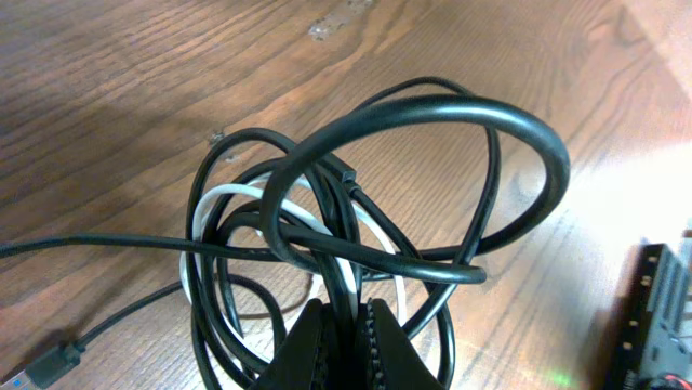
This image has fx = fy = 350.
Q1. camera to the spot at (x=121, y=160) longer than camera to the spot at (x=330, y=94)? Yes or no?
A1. No.

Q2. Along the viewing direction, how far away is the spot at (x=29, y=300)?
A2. Estimated at 7.0 inches.

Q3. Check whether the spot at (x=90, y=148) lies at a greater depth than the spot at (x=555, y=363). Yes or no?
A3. No.

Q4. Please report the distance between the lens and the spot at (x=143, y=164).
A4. About 8.5 inches from the camera.

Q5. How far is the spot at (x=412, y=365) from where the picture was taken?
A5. It's about 2.4 inches away.

